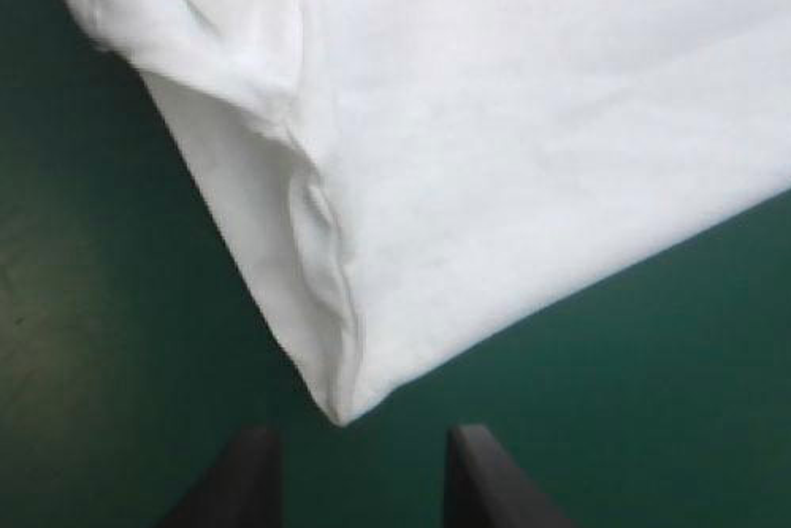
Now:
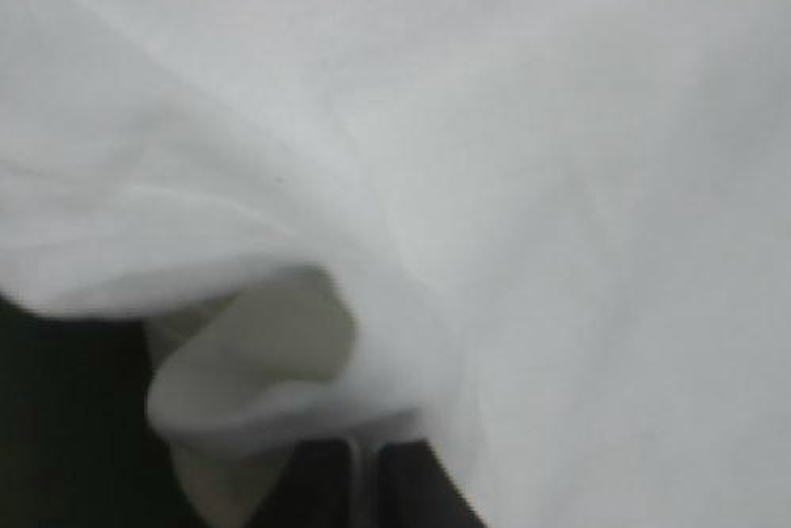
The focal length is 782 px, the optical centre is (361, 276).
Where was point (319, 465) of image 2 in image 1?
on the gripper
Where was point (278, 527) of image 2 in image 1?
on the gripper
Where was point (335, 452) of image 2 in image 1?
on the gripper
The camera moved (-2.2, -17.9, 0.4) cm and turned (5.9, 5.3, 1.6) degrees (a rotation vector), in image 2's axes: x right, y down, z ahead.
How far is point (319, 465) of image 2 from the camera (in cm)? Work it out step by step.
Match in image 1: it moves with the camera, so can't triangulate
Estimated depth ≈ 10.1 cm
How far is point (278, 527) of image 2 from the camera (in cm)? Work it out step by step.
Match in image 1: it moves with the camera, so can't triangulate
Estimated depth ≈ 8.7 cm
